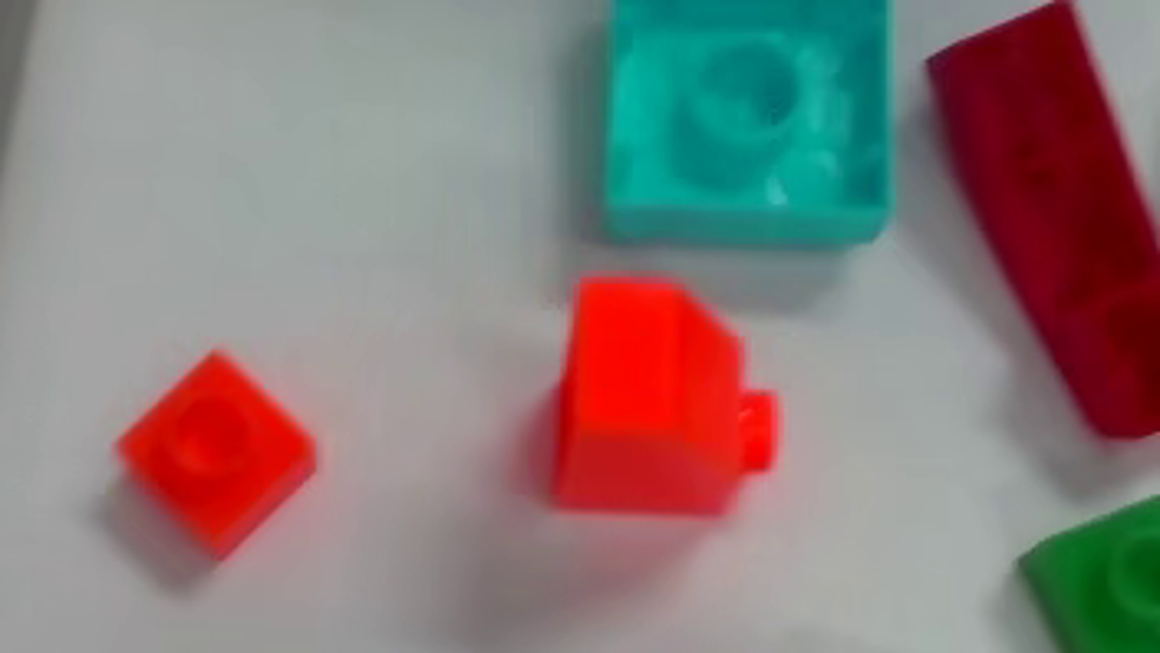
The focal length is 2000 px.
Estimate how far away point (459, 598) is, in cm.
21.6
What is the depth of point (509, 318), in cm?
22.5
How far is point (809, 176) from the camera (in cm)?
22.2
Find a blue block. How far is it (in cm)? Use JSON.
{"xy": [749, 87], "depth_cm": 22.6}
